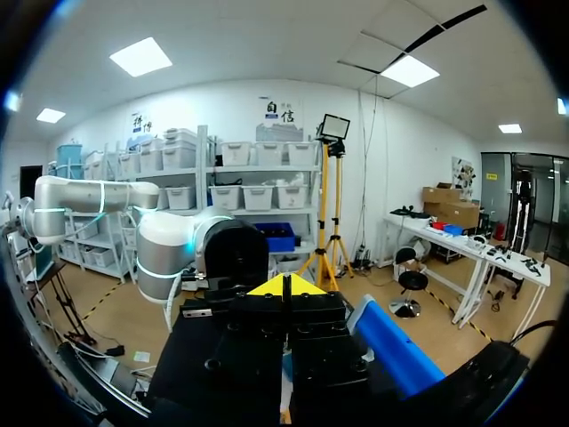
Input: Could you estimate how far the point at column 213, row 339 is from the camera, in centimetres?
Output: 46.8 centimetres
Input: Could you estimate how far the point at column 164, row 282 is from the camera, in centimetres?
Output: 25.3 centimetres
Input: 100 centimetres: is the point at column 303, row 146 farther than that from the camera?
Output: yes
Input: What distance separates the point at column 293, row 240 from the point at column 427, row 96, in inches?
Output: 116.2 inches
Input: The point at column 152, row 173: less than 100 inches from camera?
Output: yes
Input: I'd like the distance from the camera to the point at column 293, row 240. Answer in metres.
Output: 1.802 metres
